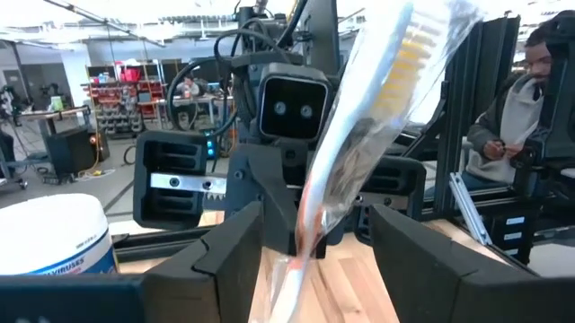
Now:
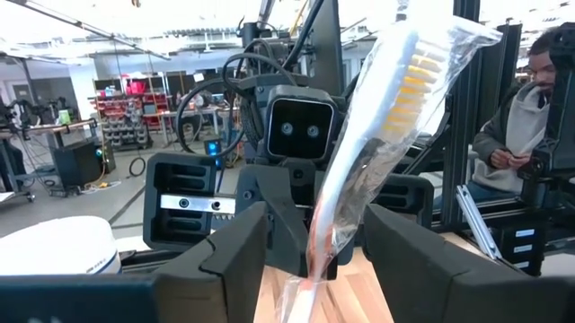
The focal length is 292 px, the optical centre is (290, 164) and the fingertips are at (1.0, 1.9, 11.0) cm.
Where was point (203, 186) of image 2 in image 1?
[194, 165]
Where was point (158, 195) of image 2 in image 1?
[148, 173]
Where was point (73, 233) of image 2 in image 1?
[63, 209]
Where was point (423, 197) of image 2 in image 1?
[415, 180]
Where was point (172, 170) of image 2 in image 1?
[162, 148]
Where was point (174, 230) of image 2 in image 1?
[165, 209]
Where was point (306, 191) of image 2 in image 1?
[298, 172]
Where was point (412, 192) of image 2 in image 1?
[405, 174]
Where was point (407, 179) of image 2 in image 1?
[400, 162]
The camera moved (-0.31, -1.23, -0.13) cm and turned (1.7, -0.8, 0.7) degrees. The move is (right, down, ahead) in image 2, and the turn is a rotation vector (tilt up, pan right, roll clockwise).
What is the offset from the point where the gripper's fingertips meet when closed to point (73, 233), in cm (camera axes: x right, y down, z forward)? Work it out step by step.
Match in image 1: (63, 209)
Lens distortion: small
Corrected for the turn = (63, 209) rotated by (-1.7, 0.8, -0.7) degrees = (69, 220)
Shift in y = 220 - 233 = -13 px
Pixels from centre = 220 - 164 = 56 px
Depth = (focal length * move down - pixels from centre * move ahead) / shift = (292 * (-1.23) - 56 * (-0.13)) / (-13) = (-359.16 - (-7.28)) / (-13) = -351.88 / (-13) = 27.1 cm
Right of the camera ~ -20.4 cm
Down from the camera ~ 6.6 cm
From the fingertips = (right, down, depth) - fingertips = (-20.4, 6.6, 27.1) - (1.0, 1.9, 11.0) = (-21.4, 4.7, 16.1) cm
Would the fingertips close on that exact spot? no
